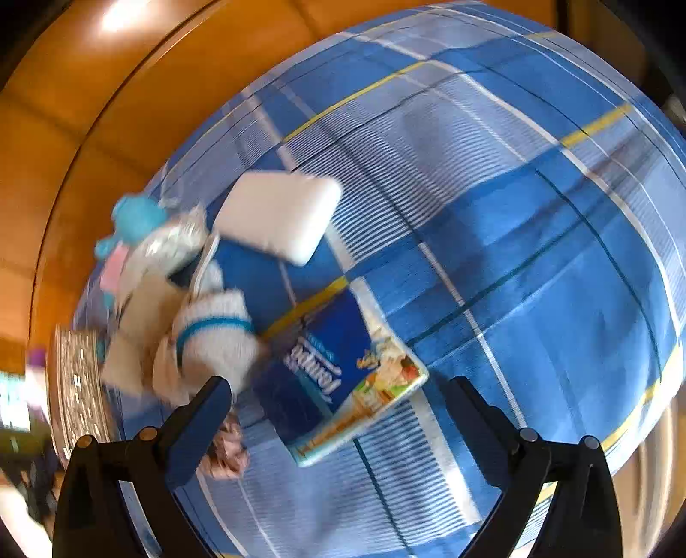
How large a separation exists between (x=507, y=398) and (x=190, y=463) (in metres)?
0.132

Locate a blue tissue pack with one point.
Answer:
[339,378]

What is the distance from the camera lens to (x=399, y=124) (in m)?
0.160

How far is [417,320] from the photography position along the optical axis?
0.124m

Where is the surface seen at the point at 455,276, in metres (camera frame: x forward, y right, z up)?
(0.122, 0.059, 0.012)

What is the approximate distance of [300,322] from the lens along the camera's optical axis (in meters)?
0.152

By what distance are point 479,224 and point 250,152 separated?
8.63 inches

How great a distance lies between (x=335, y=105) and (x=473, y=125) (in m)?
0.126

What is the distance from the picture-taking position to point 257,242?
0.164m

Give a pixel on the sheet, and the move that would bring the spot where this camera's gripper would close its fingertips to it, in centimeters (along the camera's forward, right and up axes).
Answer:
(536, 279), offset (-2.7, 9.7, 4.7)

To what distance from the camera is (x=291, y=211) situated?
0.155 metres

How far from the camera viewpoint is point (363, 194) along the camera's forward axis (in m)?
0.157

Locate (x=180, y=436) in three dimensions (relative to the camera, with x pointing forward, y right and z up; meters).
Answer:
(0.065, -0.050, -0.044)

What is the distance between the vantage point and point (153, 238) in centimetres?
17.4

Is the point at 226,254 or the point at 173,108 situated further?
the point at 173,108

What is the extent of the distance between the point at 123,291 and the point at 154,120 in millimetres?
330

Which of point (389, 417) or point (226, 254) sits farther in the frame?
point (226, 254)

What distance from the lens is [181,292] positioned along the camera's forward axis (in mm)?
182

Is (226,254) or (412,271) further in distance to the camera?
(226,254)
